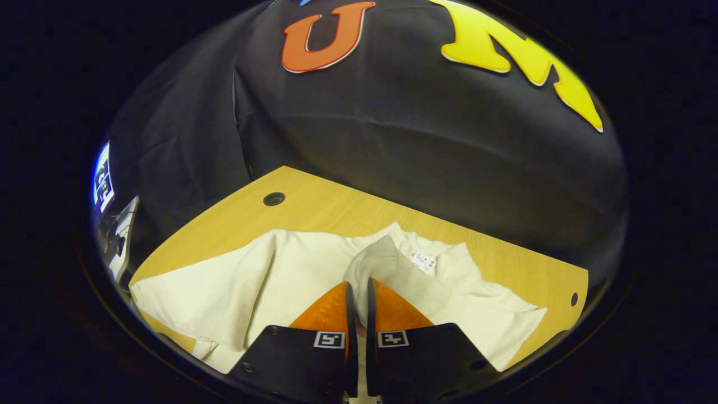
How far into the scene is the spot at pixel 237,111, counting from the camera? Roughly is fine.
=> 48 cm.
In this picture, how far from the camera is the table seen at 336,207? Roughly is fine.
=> 38 cm.
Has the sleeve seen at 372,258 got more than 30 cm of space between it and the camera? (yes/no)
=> No.
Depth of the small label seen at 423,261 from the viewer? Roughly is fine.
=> 26 cm.
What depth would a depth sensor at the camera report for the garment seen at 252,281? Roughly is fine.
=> 20 cm.
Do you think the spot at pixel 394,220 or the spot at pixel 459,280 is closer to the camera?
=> The spot at pixel 459,280.
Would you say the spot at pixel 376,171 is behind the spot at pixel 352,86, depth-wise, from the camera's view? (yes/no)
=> Yes.
